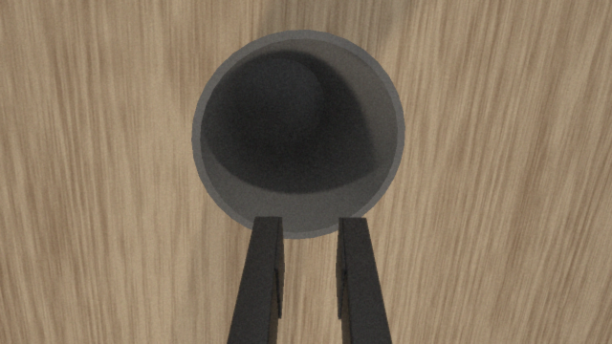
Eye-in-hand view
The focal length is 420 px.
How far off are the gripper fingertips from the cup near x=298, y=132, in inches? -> Roughly 5 inches.
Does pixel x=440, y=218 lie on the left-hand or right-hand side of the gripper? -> Right.
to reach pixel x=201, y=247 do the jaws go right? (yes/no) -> No.
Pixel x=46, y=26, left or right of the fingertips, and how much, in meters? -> Left: 0.14 meters.
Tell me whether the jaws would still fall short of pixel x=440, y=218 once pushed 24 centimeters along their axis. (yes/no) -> No.
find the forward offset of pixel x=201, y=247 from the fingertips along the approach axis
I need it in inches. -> Roughly 4 inches.
